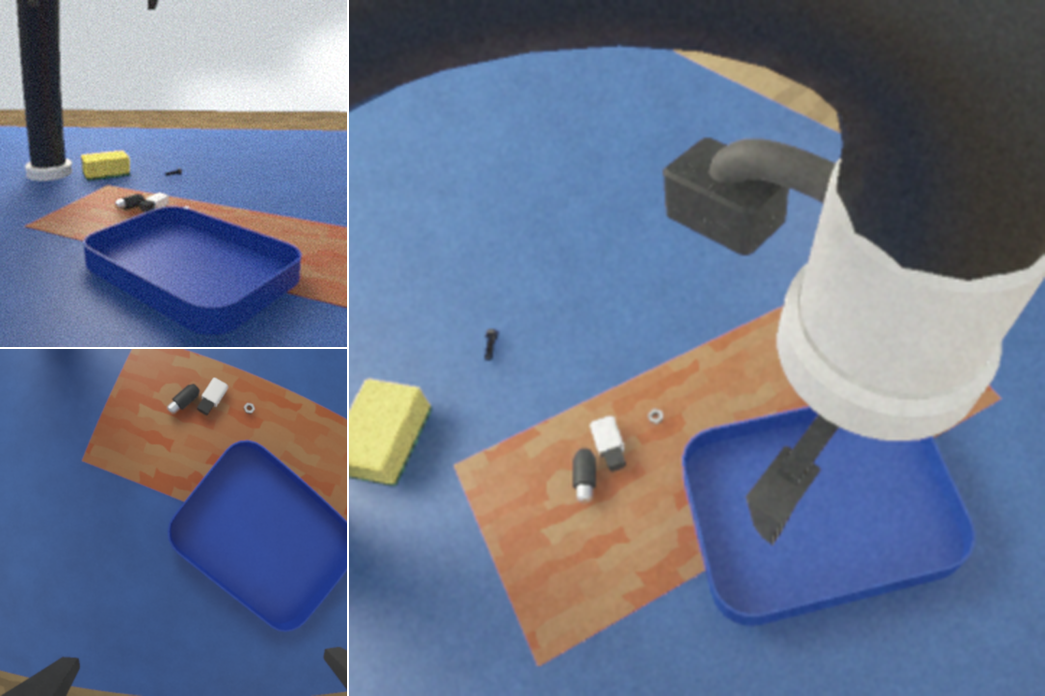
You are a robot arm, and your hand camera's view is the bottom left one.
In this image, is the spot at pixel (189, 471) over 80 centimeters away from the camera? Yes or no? No.
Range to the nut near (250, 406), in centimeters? 39.4 centimeters.
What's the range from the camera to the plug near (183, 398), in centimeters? 38.4 centimeters.
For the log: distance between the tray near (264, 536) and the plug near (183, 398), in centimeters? 20.9 centimeters.
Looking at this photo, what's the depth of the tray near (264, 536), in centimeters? 40.4 centimeters.
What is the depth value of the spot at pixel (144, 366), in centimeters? 40.5 centimeters.
